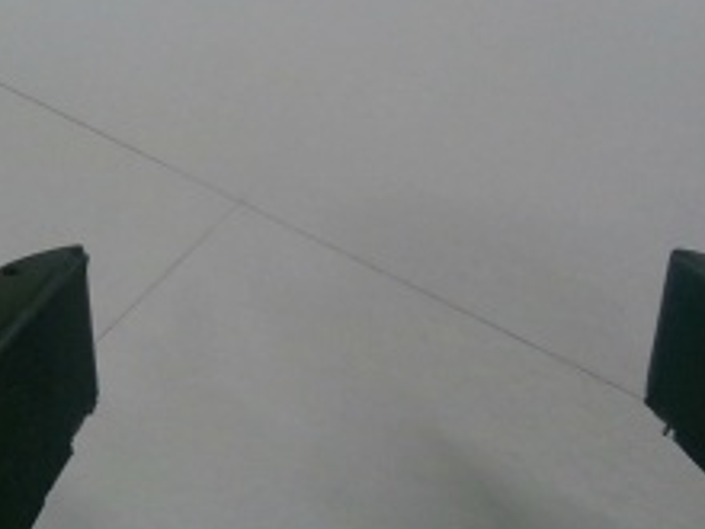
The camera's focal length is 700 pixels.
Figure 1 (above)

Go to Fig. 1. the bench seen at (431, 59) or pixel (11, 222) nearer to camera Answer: From the camera's viewpoint, the closer of the bench seen at (431, 59) and pixel (11, 222) is pixel (11, 222).
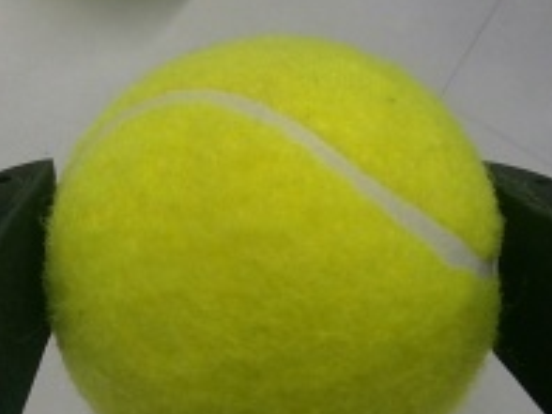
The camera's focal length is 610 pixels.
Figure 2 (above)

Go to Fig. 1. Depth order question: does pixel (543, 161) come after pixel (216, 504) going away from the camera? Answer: yes
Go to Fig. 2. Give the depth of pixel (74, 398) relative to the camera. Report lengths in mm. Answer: The range from the camera to pixel (74, 398) is 141 mm.
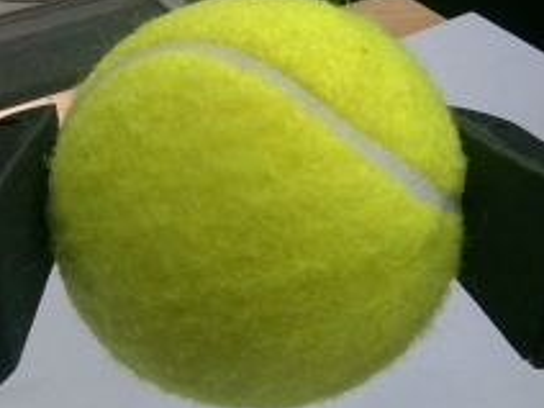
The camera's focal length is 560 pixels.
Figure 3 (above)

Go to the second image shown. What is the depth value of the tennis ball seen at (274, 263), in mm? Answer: The distance from the camera to the tennis ball seen at (274, 263) is 77 mm.
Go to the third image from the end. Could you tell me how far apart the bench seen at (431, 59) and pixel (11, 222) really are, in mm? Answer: The distance from the bench seen at (431, 59) to pixel (11, 222) is 132 mm.
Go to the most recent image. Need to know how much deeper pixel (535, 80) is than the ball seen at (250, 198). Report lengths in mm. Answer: With the ball seen at (250, 198) set to zero depth, pixel (535, 80) sits at 472 mm.
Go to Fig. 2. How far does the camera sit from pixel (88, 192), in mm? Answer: The z-distance from the camera to pixel (88, 192) is 86 mm.
